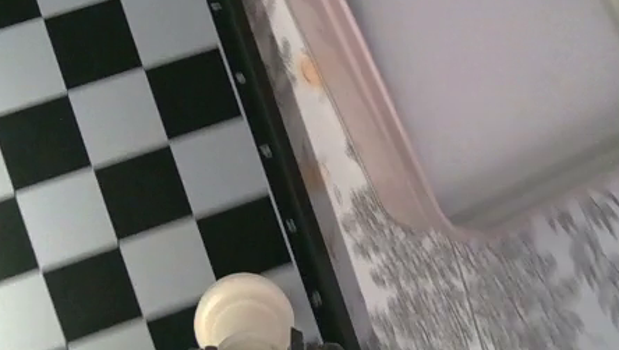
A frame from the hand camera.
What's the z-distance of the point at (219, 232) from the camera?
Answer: 23.9 cm.
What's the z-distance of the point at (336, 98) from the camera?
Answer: 26.6 cm.
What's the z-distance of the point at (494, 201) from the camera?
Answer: 27.8 cm.
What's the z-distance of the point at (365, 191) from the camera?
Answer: 27.0 cm.
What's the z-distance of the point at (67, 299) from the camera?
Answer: 22.6 cm.
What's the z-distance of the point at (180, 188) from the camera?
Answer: 23.6 cm.
